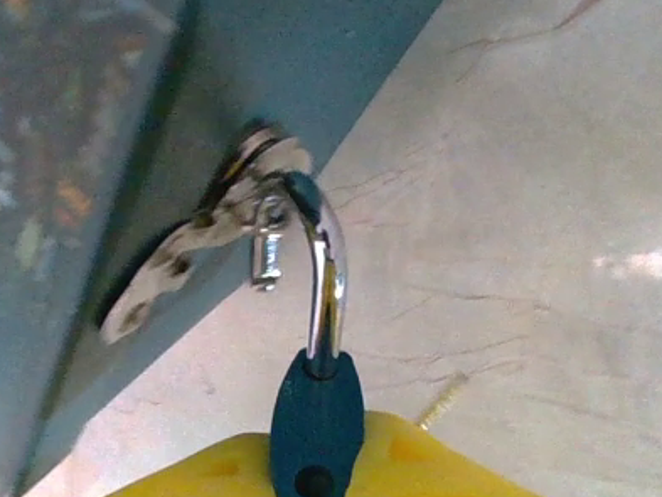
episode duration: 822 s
What is the distance between the camera and the padlock at <315, 416>? Tell me briefly. -> Around 0.081 meters.
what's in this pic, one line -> A close-up of a dark blue item with a curved chrome bar by a metal fitting on a blue-grey panel, over a pale veined surface.
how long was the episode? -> 822 s
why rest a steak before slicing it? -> Resting helps the meat hold on to its juices when you cut it.
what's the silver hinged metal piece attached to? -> It's on the edge of the blue-grey panel.
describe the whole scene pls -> A curved chrome bar with a dark blue body is up against a silver metal fitting on a blue-grey panel. Yellow parts, probably the gripper, show along the bottom edge. Behind it all is a pale, shiny surface with reddish-brown veins.
